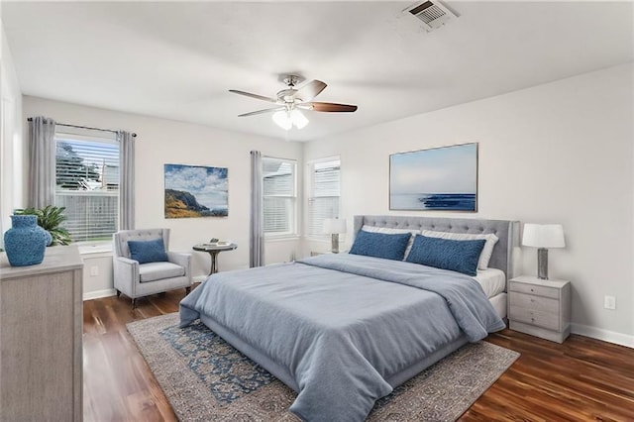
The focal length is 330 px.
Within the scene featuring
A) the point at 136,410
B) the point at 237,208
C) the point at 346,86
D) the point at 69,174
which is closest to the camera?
the point at 136,410

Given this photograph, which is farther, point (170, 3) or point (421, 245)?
point (421, 245)

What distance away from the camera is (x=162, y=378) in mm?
2389

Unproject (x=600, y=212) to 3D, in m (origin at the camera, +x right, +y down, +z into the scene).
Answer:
(2.73, 0.01, 3.14)

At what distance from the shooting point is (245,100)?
405 centimetres

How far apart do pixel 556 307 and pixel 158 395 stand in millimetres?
3462

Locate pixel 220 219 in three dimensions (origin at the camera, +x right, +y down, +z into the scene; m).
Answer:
(-1.66, 0.15, 5.63)

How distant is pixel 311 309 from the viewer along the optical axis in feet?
7.54

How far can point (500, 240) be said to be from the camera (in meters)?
3.71

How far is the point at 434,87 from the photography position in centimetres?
360

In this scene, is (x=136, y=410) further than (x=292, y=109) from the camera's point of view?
No

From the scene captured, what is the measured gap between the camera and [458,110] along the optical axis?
4238 millimetres

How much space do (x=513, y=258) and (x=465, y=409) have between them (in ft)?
7.33

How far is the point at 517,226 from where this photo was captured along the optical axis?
368 cm

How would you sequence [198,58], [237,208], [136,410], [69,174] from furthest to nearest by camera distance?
1. [237,208]
2. [69,174]
3. [198,58]
4. [136,410]

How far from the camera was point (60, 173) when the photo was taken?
428 centimetres

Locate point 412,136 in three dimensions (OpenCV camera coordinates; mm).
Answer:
(1397, -1093, 4773)

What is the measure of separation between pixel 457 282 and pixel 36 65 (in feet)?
14.5

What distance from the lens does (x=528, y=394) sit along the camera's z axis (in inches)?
87.6

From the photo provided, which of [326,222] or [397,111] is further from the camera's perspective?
[326,222]

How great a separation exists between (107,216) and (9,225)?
168 centimetres

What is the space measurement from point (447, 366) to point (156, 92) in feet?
13.3

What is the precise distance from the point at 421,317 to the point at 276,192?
456 centimetres
